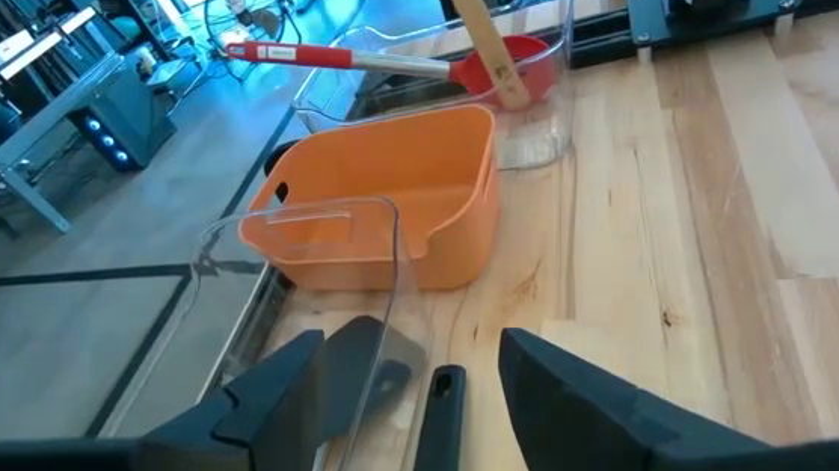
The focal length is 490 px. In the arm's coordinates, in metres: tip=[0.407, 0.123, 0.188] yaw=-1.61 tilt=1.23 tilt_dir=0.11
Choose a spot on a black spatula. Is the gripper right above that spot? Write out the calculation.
Black spatula: at (430, 450)
Going straight down, the gripper lands: below the picture
Gap right in the picture: about -0.049 m
Gap up in the picture: about 0.069 m
Picture right, in the arm's axes = (cos(yaw), sin(yaw)) = (cos(-1.61), sin(-1.61)) = (-0.039, -0.999)
Picture up, in the arm's axes = (-sin(yaw), cos(yaw)) = (0.999, -0.039)
Move = gap right * picture right + gap up * picture up = -0.049 * (-0.039, -0.999) + 0.069 * (0.999, -0.039) = (0.071, 0.046) m
Goal = tip + move = (0.407, 0.123) + (0.071, 0.046) = (0.478, 0.169) m
Distance to move = sqrt(0.071^2 + 0.046^2) = 0.085 m
Lined up (within 0.02 m)? 0.085 >= 0.02, so no
